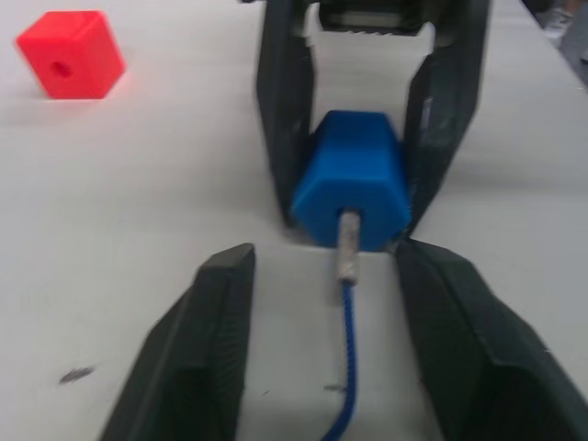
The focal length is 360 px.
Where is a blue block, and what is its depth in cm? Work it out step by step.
Pixel: (354, 172)
Edge pixels: (304, 177), (404, 184)
Span in pixels = sqrt((404 - 304)**2 + (184 - 177)**2) = 100 px
Actual span ~ 2.6 cm
Distance = focal length * actual span / span in pixels = 360 * 2.6 / 100 = 9.4 cm
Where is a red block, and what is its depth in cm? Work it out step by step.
Pixel: (72, 54)
Edge pixels: (37, 77), (111, 33)
Span in pixels = sqrt((111 - 37)**2 + (77 - 33)**2) = 86 px
Actual span ~ 3.8 cm
Distance = focal length * actual span / span in pixels = 360 * 3.8 / 86 = 15.9 cm
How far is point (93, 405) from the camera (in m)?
0.083
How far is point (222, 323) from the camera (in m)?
0.063
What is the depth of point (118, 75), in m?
0.179
